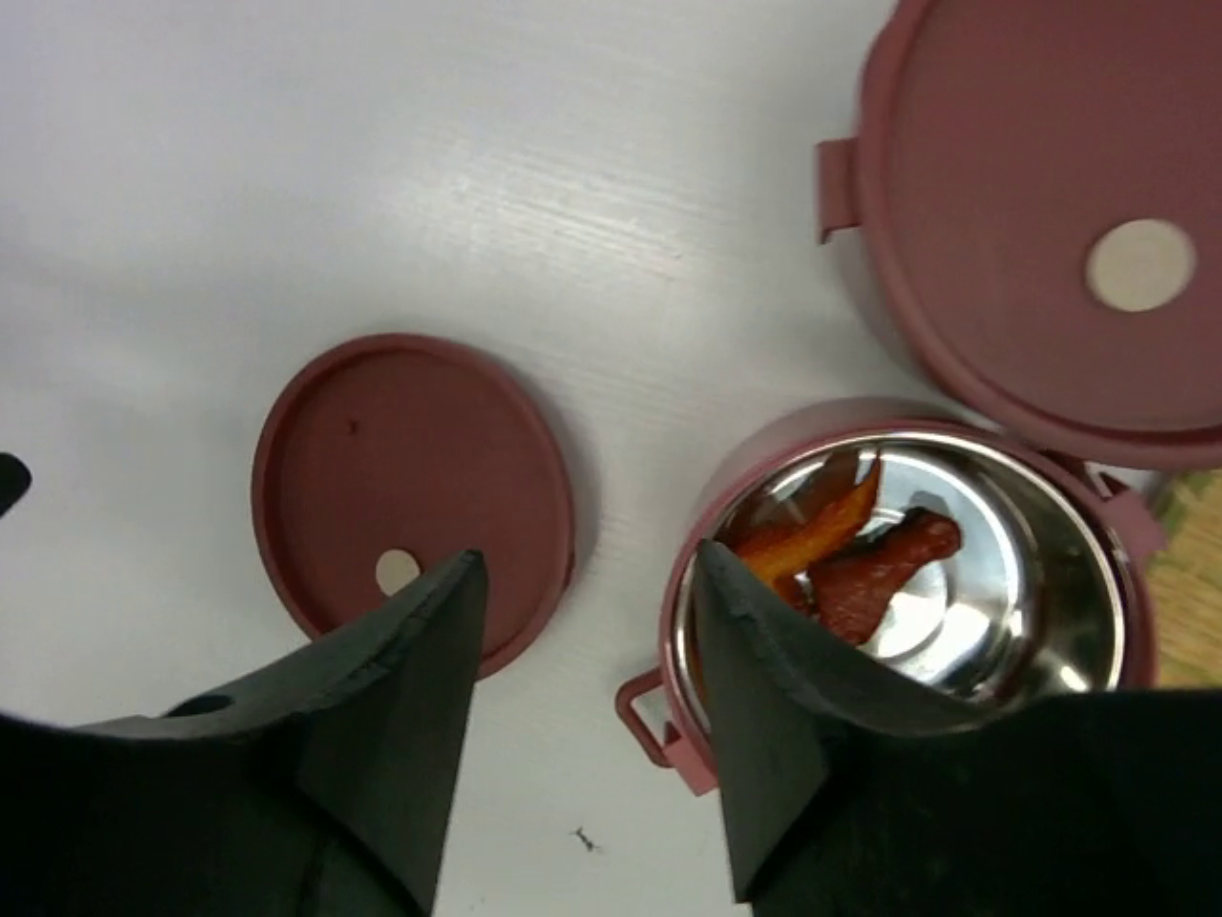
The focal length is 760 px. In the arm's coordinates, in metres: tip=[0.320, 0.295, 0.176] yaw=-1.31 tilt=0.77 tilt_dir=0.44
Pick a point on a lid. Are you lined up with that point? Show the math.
Lid: at (405, 457)
Going straight down, the gripper lands at: (668, 466)
Error right in the picture ≈ -0.109 m
Error up in the picture ≈ 0.004 m
Picture right, in the arm's axes = (cos(yaw), sin(yaw)) = (cos(-1.31), sin(-1.31)) = (0.258, -0.966)
Picture up, in the arm's axes = (-sin(yaw), cos(yaw)) = (0.966, 0.258)
Move = error right × picture right + error up × picture up = -0.109 × (0.258, -0.966) + 0.004 × (0.966, 0.258) = (-0.024, 0.106) m
Goal = tip + move = (0.320, 0.295) + (-0.024, 0.106) = (0.296, 0.401) m
Length of the move = √((-0.024)² + 0.106²) = 0.109 m
Lined up (within 0.02 m)? 0.109 ≥ 0.02, so no
